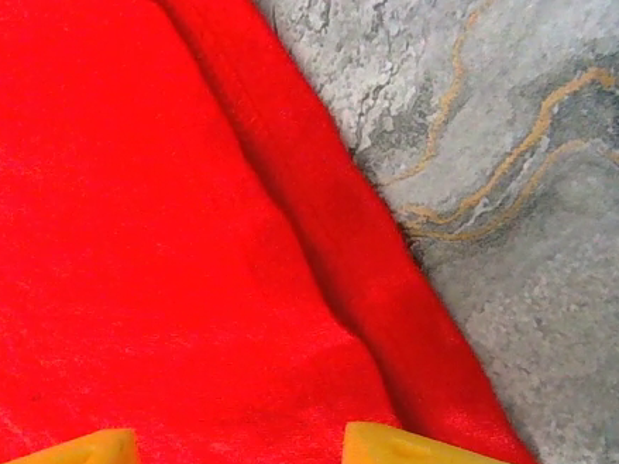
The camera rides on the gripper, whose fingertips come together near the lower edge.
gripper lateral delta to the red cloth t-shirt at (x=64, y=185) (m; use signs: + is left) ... +0.05
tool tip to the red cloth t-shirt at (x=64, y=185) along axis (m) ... 0.08
